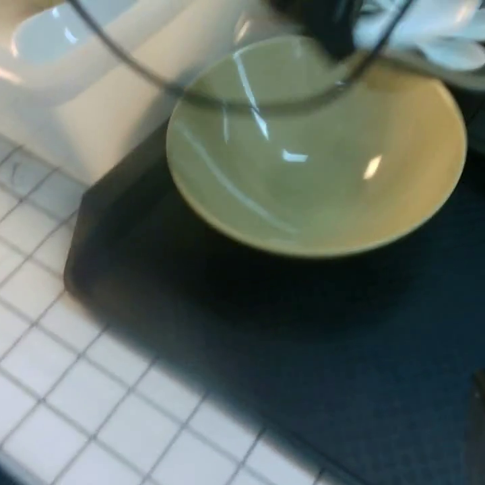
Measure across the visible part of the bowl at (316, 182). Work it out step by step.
Actual size ≈ 22.1 cm
Edges: (174, 110), (449, 195)
Apparent size = √((449 − 174)² + (195 − 110)²) = 288 px
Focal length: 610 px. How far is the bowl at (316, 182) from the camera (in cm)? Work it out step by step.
Depth = focal length × actual size ÷ apparent size = 610 × 22.1 ÷ 288 = 46.8 cm
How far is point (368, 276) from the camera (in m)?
0.488
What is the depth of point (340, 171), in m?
0.522
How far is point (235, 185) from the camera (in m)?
0.500
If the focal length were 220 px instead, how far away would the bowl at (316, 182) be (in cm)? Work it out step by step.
Depth = focal length × actual size ÷ apparent size = 220 × 22.1 ÷ 288 = 16.9 cm
